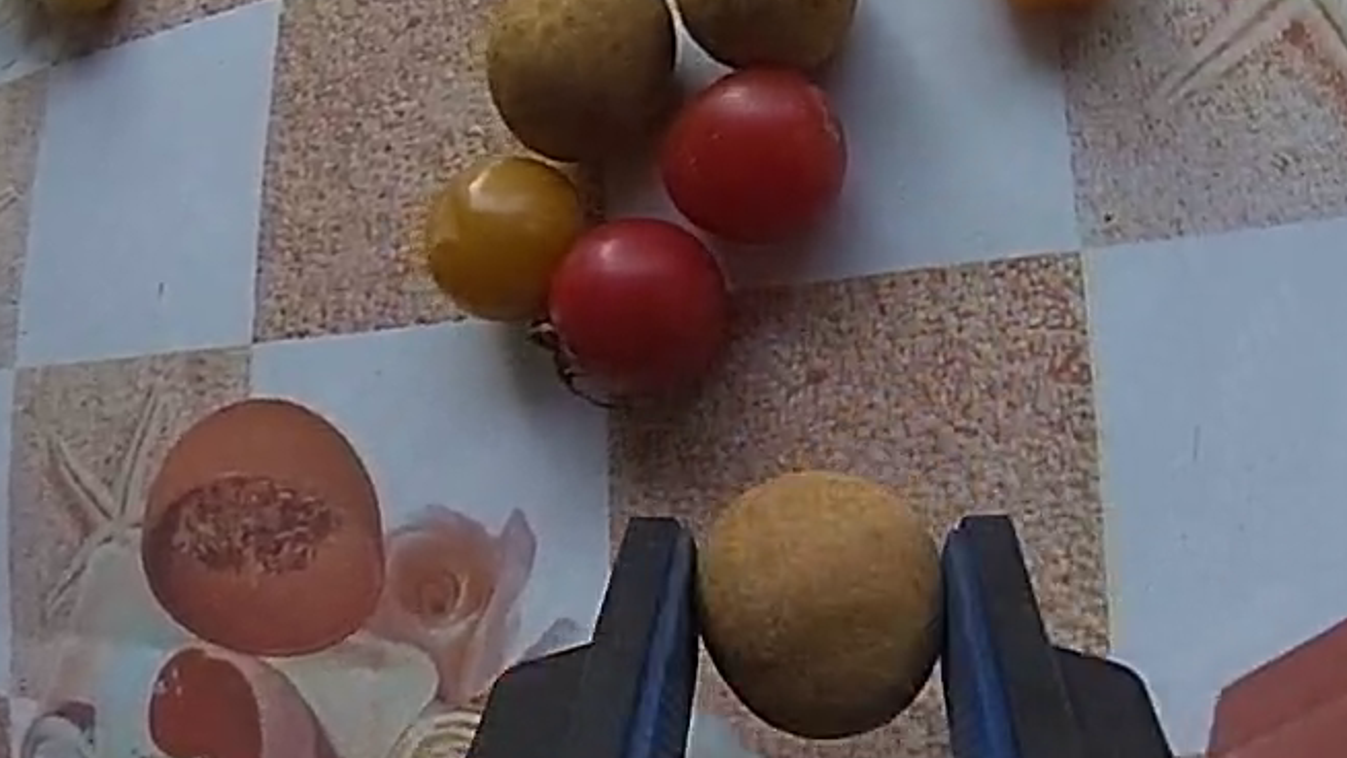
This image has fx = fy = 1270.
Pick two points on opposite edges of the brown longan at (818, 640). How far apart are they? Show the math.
Real size ≈ 2.6 cm
Opposite edges: (818, 472), (818, 742)
Size in pixels = 742 − 472 = 270 px
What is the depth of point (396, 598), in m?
0.175
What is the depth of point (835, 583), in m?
0.110
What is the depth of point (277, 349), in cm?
19.2
